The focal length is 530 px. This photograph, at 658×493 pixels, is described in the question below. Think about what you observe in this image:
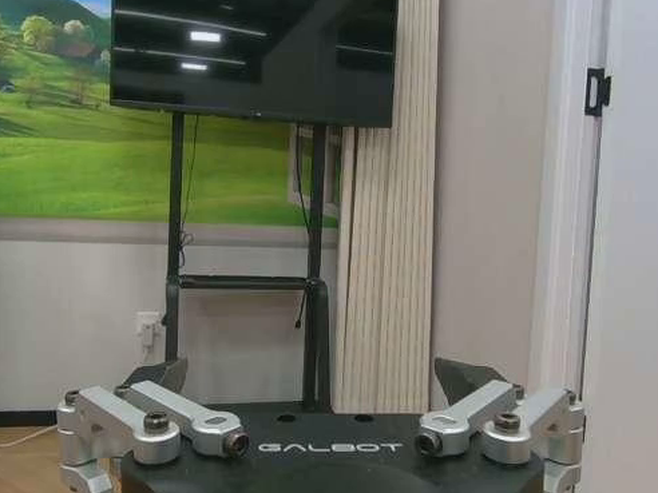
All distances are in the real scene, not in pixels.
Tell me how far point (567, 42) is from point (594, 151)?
0.291m

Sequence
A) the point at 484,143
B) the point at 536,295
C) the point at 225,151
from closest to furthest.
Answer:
1. the point at 536,295
2. the point at 484,143
3. the point at 225,151

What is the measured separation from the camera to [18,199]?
1754 mm

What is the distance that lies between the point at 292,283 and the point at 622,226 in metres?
0.983

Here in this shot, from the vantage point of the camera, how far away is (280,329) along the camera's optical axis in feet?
6.715

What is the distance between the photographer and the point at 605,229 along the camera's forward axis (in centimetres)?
144.0

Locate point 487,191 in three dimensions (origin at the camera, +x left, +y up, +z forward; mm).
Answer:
(-510, 178, 1745)

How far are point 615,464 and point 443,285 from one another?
765 millimetres

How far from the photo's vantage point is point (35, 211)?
1.773m

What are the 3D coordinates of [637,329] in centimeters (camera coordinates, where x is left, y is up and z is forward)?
(-85.1, -23.0, 151.4)

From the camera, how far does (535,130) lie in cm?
152.1

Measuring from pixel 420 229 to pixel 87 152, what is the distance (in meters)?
1.248

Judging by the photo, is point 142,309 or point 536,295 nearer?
point 536,295

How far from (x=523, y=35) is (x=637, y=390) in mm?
1068

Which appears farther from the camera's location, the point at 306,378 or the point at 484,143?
the point at 306,378

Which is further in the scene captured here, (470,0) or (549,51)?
(470,0)

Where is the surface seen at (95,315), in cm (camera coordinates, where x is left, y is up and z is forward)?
(85.9, -25.7, 185.6)

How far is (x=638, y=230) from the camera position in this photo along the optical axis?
1.485m

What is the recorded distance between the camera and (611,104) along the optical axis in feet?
4.637

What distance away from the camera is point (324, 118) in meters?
1.781

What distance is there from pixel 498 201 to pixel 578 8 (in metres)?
0.568

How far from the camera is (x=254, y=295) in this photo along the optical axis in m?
1.999

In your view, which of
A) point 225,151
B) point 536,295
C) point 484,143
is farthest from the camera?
point 225,151
